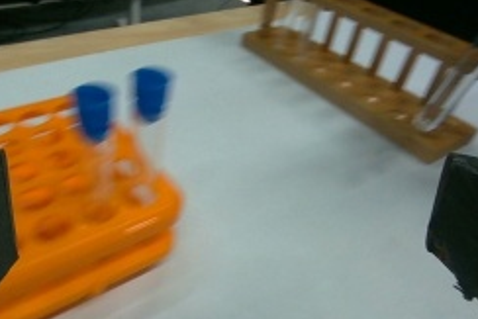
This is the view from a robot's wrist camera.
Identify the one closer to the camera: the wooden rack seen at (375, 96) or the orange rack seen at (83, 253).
The orange rack.
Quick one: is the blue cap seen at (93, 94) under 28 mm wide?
Yes.
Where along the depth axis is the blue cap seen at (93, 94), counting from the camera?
Roughly 158 mm.
